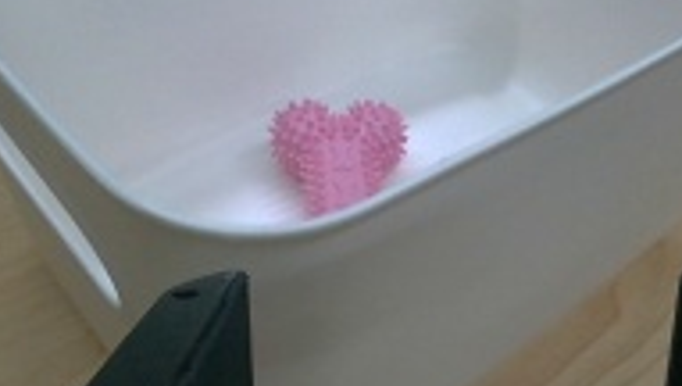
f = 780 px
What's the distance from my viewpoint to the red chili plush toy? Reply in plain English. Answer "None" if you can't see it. None
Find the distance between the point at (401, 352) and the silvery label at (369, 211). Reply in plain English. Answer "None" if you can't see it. None
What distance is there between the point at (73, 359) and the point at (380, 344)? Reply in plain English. Approximately 14.4 centimetres.
